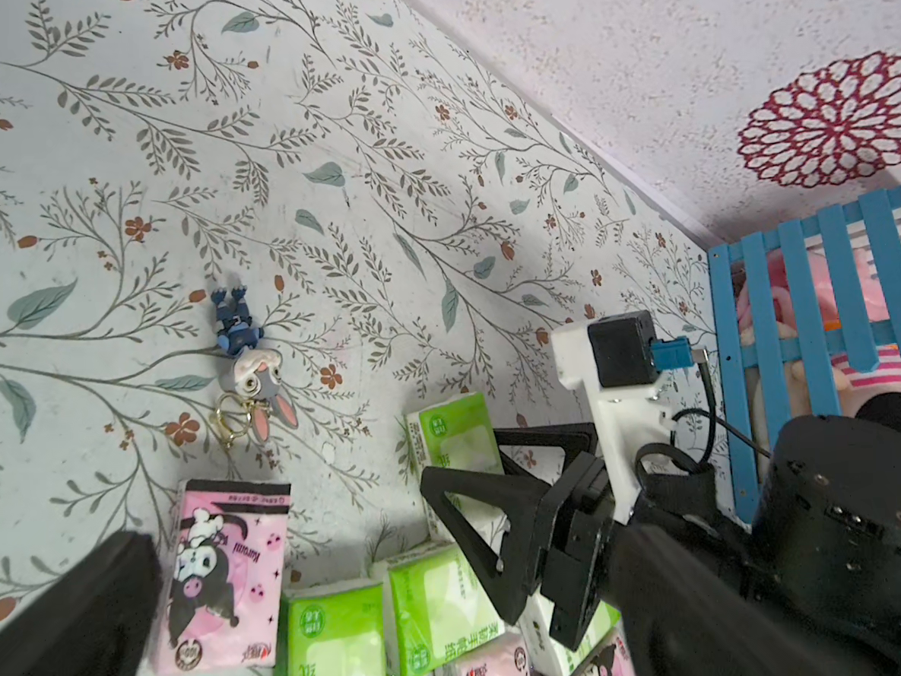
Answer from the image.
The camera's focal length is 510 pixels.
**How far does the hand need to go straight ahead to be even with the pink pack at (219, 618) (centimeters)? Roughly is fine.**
8 centimeters

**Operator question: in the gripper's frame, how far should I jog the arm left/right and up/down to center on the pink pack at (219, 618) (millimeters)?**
81 millimeters left, then 149 millimeters down

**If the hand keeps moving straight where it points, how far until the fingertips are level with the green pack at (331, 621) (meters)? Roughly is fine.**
0.09 meters

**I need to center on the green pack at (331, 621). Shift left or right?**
left

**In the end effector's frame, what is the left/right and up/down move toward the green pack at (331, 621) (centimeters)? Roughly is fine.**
3 centimeters left, then 17 centimeters down

